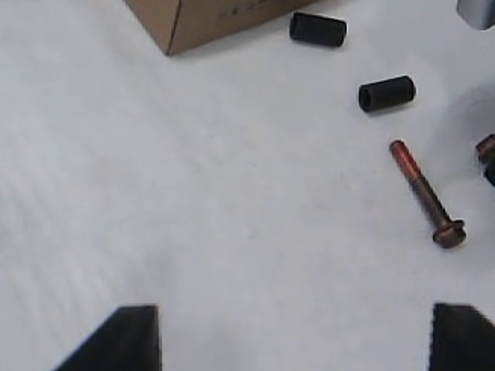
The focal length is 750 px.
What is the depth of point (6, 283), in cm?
34.9
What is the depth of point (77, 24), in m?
0.439
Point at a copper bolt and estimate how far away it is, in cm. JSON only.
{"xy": [448, 230], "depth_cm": 42.3}
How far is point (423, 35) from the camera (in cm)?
52.1
